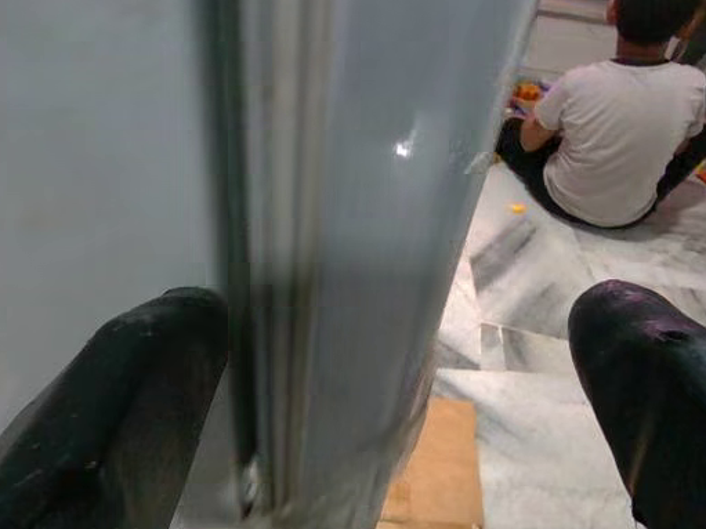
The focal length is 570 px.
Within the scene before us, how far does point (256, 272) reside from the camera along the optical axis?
0.313 feet

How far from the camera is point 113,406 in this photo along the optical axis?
6.3cm

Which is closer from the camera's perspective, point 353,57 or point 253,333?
point 353,57

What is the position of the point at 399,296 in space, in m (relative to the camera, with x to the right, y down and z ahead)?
(0.009, 0.006, 0.103)

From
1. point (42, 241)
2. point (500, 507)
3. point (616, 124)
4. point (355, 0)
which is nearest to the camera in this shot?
point (355, 0)

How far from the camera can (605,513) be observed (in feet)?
2.916

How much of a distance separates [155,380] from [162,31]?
0.146 feet

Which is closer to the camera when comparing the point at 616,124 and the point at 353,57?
the point at 353,57

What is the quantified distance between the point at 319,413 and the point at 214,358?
0.039 meters

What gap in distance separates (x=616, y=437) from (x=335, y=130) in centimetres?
6.2

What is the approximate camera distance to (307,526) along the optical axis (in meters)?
0.153

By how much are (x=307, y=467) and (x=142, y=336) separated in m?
0.073

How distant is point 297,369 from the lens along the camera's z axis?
0.110 meters

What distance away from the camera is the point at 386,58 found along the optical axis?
0.243 feet

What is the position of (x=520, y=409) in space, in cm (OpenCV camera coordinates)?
(29.4, 25.6, 97.3)

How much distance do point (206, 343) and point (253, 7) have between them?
1.86 inches

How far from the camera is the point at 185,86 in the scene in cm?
7.8

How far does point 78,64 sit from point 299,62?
0.029m

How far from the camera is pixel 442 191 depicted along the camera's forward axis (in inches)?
3.58

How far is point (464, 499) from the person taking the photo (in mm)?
886

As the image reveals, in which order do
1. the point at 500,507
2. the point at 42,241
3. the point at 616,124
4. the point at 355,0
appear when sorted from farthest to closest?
the point at 616,124, the point at 500,507, the point at 42,241, the point at 355,0

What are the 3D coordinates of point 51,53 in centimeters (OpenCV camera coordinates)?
(-3.8, -2.7, 7.3)

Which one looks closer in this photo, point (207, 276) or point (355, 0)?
point (355, 0)
